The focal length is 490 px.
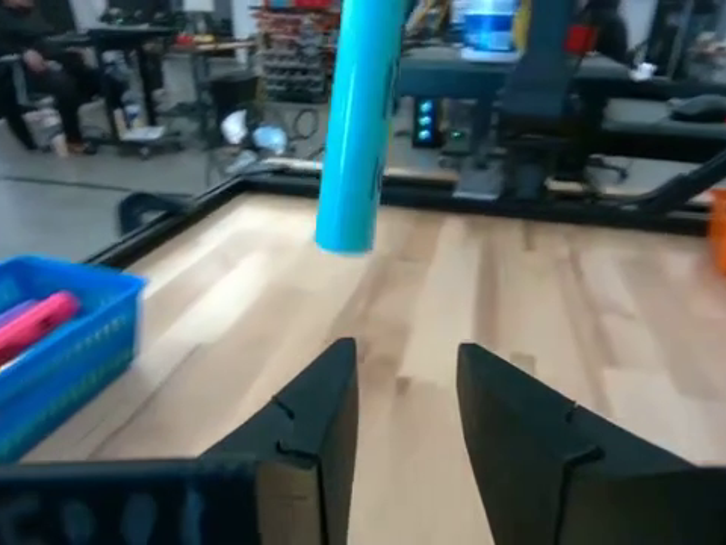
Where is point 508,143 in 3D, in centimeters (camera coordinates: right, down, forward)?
(16.6, -14.7, 55.6)

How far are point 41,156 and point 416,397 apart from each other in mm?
4433

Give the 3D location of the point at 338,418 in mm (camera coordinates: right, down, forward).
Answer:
(-4, 22, 74)

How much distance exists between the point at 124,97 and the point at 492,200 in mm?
4137

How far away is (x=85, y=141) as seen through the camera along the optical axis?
393.3 cm

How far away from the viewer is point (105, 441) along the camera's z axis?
26.6 centimetres

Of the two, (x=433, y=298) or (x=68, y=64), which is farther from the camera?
(x=68, y=64)

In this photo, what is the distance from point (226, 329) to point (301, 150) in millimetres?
3327

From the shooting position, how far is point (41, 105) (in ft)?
12.864

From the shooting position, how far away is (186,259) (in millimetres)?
471

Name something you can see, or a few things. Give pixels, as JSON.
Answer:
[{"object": "marker", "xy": [357, 123]}]

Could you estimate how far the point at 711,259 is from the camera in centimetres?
48.0

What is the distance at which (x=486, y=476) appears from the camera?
0.284 ft

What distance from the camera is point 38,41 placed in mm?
3684

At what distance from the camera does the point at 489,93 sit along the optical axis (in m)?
0.826

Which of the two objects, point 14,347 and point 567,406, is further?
point 14,347

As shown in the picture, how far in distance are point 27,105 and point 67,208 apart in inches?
67.70

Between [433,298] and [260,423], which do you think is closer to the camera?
[260,423]
